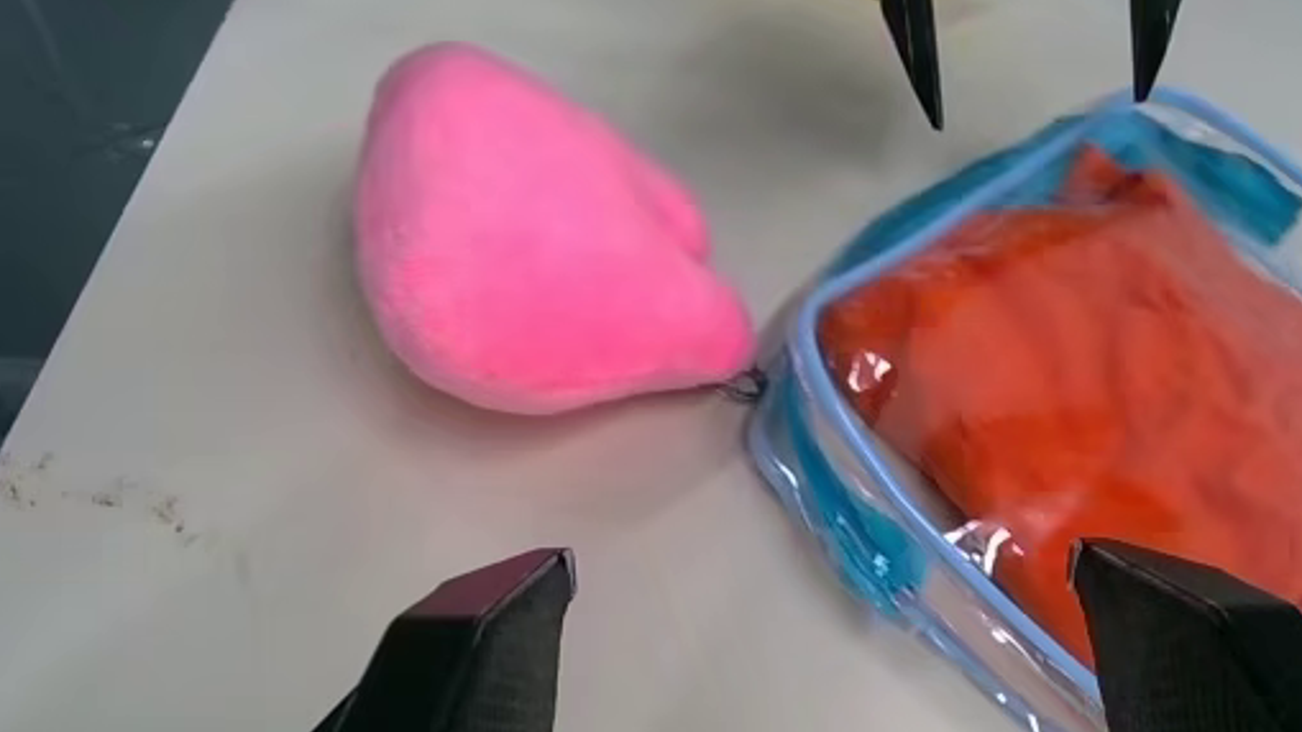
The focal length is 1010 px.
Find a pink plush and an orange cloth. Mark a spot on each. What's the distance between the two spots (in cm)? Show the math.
Pink plush: at (538, 280), depth ≈ 19.6 cm
Orange cloth: at (1085, 369), depth ≈ 25.5 cm
Offset in the image plane ≈ 12.5 cm
Depth offset = 25.5 - 19.6 = 5.9 cm
Straight-line distance = √(offset in the image plane² + depth offset²) = √(12.5² + 5.9²) = 13.8 cm
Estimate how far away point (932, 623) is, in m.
0.223
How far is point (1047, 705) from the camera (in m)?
0.218
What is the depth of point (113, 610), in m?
0.178
